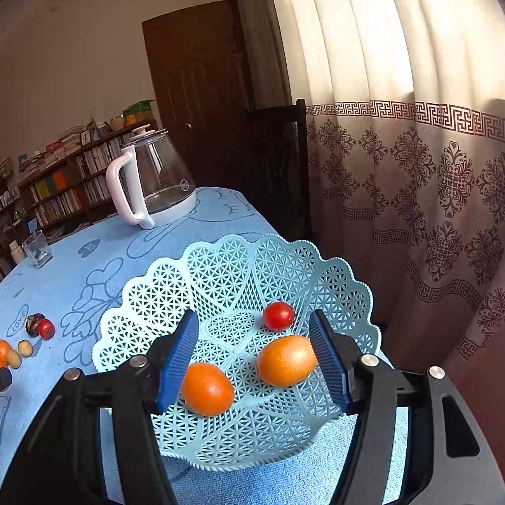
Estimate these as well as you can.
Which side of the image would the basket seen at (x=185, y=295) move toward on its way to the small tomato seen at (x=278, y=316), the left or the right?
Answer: Right
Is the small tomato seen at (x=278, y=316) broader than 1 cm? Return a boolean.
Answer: True
